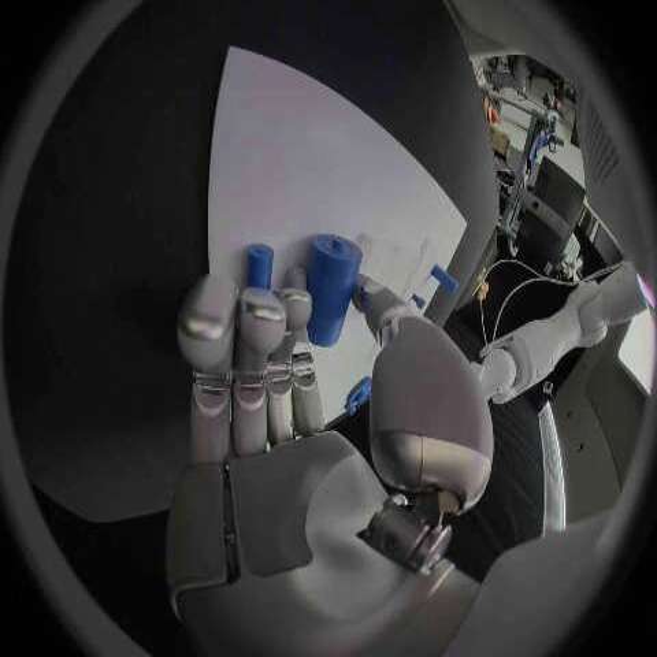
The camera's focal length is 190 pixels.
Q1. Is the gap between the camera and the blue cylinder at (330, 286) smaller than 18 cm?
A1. Yes

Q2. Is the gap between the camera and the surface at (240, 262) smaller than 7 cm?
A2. No

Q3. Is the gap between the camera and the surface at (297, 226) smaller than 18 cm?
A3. Yes

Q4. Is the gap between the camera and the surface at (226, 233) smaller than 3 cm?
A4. No

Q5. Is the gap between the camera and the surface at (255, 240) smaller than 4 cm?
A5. No

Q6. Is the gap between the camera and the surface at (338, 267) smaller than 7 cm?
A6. No

